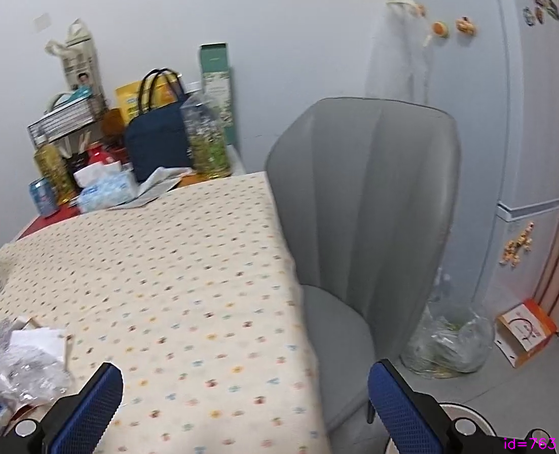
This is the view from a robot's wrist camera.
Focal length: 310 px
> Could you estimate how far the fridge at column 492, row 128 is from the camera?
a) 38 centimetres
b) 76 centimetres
b) 76 centimetres
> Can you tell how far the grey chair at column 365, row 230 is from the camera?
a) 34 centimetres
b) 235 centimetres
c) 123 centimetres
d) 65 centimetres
d) 65 centimetres
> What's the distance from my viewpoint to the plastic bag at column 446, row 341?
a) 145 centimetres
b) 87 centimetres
b) 87 centimetres
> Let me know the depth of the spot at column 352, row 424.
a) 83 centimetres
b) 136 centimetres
a) 83 centimetres
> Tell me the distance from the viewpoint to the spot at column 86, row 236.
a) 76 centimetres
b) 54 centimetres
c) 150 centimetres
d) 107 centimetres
b) 54 centimetres
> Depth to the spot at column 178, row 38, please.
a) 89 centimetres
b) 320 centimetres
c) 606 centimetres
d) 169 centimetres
a) 89 centimetres
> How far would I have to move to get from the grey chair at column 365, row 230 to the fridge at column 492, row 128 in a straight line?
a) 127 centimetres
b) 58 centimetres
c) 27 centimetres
b) 58 centimetres
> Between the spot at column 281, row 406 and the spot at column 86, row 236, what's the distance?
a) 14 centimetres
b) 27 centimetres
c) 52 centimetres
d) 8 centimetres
c) 52 centimetres
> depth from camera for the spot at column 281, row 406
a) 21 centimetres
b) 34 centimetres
a) 21 centimetres
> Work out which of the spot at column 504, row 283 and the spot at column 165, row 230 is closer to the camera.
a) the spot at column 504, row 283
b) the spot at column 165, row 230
b) the spot at column 165, row 230
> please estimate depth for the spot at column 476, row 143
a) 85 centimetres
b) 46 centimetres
a) 85 centimetres
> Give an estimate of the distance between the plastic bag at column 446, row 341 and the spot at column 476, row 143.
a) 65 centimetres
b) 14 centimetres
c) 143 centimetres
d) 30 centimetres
a) 65 centimetres
